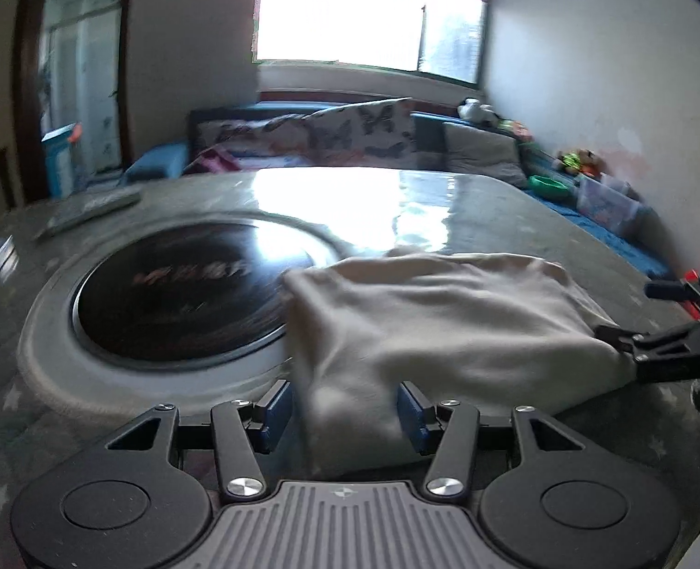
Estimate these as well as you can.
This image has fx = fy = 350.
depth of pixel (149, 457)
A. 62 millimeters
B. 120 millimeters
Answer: A.
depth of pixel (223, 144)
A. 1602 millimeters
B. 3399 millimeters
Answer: A.
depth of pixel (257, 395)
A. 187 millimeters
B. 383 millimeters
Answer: A.
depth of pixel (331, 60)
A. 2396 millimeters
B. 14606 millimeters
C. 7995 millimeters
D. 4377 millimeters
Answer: A.
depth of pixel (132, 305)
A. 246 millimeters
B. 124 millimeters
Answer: A.
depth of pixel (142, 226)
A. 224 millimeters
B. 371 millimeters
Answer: B.
